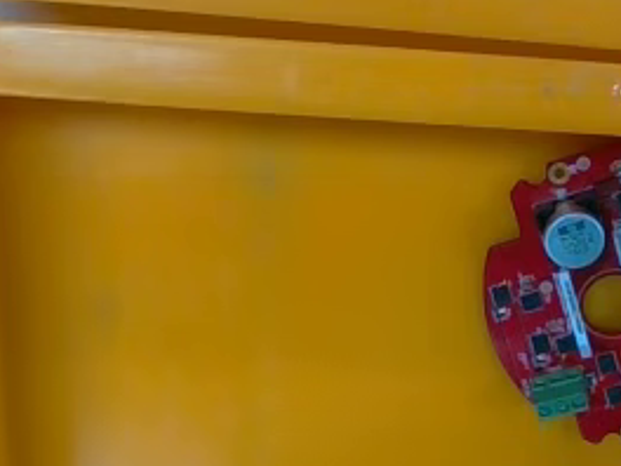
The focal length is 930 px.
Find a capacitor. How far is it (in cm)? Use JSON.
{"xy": [570, 234], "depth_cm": 24.6}
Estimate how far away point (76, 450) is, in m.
0.289
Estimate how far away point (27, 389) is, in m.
0.282
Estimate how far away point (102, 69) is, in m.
0.191
